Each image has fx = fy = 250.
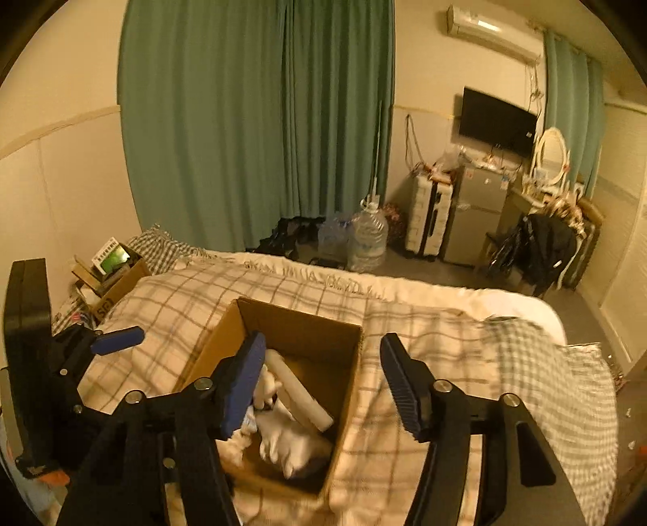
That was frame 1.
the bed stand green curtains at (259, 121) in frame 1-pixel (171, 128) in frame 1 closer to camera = Pixel (171, 128) in frame 1
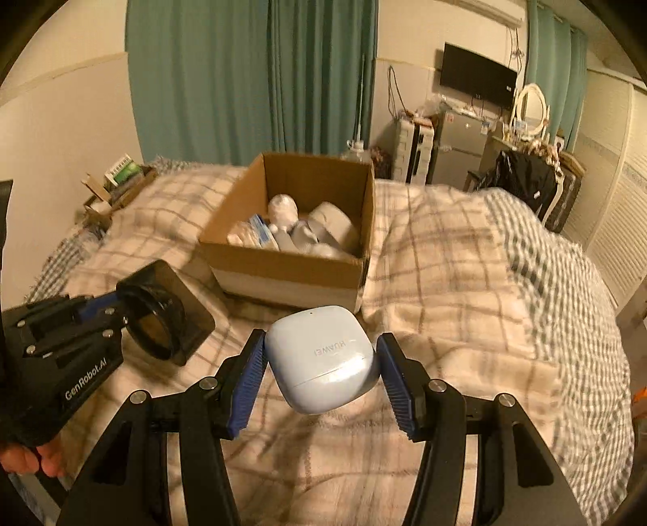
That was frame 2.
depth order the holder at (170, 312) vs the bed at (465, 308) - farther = The bed
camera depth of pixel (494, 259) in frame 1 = 1.1 meters
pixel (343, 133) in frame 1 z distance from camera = 1.9 meters
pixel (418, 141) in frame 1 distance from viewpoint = 1.7 meters
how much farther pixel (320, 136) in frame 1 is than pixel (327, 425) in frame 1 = 1.7 meters
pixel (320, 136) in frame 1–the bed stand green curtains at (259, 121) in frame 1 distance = 0.6 meters
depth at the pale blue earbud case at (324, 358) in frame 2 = 0.1 meters
